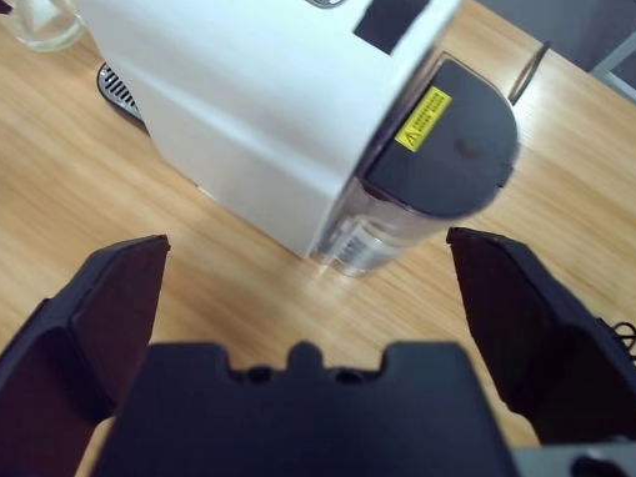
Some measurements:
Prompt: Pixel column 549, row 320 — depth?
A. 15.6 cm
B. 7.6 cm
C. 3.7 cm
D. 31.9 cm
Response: B.

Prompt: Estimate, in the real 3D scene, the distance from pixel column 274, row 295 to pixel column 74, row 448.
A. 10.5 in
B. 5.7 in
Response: A.

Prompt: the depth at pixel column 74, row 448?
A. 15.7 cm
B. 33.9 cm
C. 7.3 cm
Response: C.

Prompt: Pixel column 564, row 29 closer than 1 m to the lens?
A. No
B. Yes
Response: A.

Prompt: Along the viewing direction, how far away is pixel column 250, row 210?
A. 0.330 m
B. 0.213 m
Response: A.

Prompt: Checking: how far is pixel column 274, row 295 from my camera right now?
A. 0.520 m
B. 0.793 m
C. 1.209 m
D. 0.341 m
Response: D.

